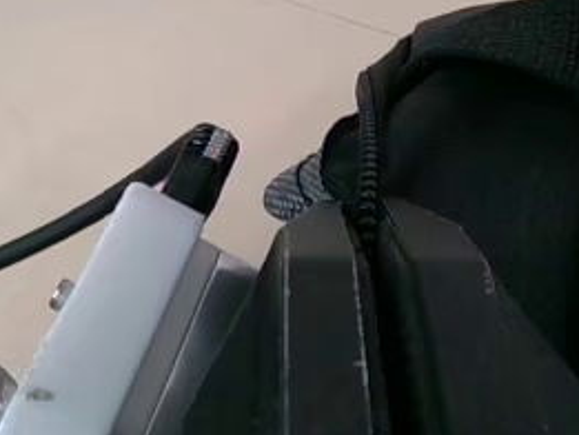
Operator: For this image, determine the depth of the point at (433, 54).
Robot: 11.7 centimeters
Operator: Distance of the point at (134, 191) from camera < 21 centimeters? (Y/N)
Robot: Y
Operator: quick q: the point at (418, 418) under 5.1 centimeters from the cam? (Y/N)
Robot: N
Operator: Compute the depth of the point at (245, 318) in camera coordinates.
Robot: 7.4 centimeters
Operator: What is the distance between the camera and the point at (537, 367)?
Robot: 6.7 centimeters
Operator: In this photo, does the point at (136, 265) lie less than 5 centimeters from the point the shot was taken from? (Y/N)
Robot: N
